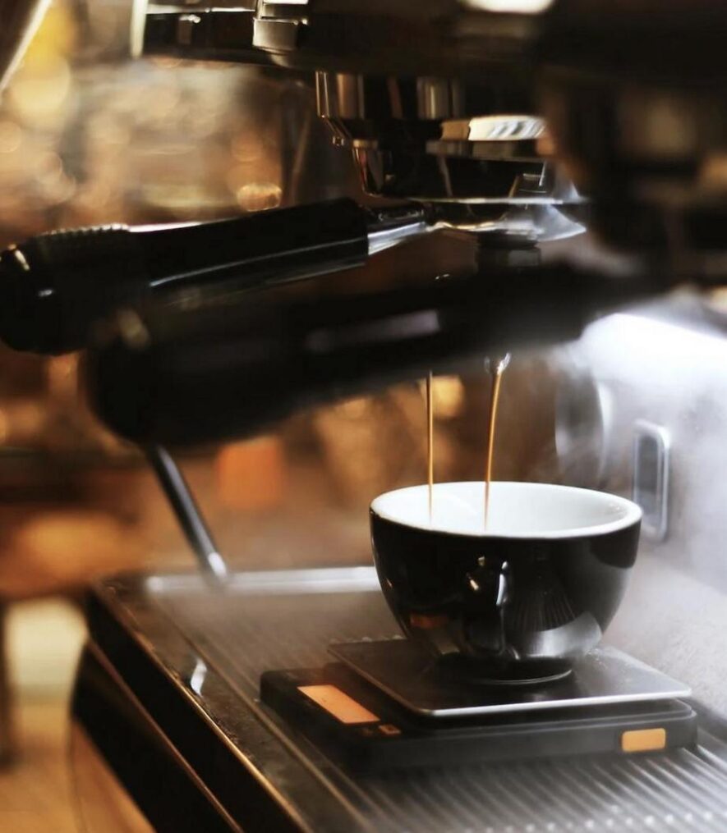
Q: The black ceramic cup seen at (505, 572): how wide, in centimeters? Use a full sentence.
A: From the image, the width of the black ceramic cup seen at (505, 572) is estimated at 7.8cm.
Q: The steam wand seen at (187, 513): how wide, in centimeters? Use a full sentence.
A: From the image, the width of the steam wand seen at (187, 513) is estimated at 0.9cm.
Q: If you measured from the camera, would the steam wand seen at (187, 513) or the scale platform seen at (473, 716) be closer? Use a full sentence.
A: Looking at the steam wand seen at (187, 513) and the scale platform seen at (473, 716), the camera sits closer to the scale platform.
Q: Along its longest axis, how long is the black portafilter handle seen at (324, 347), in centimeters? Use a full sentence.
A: A ruler laid along the black portafilter handle seen at (324, 347) would read about 15.0cm.
